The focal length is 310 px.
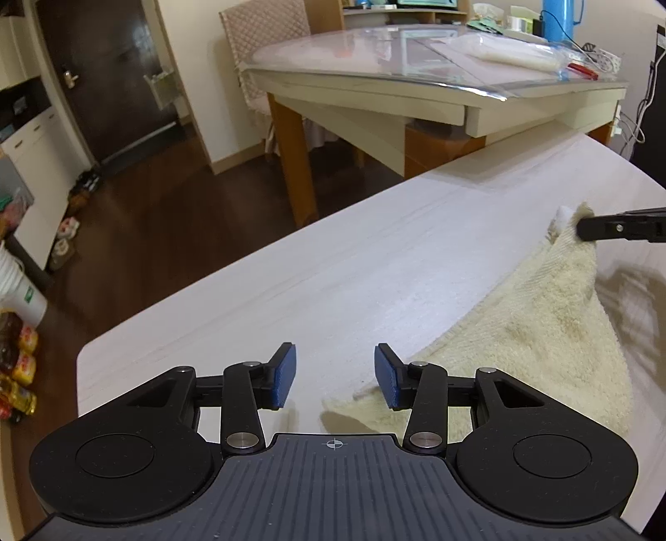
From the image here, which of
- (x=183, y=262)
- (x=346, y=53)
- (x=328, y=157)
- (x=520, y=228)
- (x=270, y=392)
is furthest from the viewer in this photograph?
(x=328, y=157)

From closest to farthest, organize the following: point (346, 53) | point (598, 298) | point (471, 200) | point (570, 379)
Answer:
point (570, 379) → point (598, 298) → point (471, 200) → point (346, 53)

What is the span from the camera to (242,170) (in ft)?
5.552

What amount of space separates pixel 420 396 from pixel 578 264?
0.208m

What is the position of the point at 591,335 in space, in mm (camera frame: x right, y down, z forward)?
(190, 45, 169)

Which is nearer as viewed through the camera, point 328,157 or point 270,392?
point 270,392

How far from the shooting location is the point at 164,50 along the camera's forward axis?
1.832 m

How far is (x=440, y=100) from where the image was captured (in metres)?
0.307

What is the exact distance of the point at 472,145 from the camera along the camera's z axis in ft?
1.177

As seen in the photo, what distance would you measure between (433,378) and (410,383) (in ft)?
0.035

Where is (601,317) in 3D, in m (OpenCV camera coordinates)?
(0.206, 0.033, 0.174)

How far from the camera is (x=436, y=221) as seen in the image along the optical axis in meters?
0.282

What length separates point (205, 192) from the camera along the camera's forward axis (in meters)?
1.605

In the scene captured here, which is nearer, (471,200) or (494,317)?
(494,317)

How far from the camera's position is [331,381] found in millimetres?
196

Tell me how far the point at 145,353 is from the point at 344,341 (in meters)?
0.169

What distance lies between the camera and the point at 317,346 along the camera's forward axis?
214 mm

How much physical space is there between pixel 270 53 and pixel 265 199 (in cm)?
92.2

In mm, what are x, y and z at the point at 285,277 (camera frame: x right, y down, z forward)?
(-41, 2, 260)

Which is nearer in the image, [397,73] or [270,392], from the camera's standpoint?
[270,392]

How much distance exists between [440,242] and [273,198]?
1305 mm

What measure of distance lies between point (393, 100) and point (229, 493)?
0.400 metres

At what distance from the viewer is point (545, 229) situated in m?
0.258
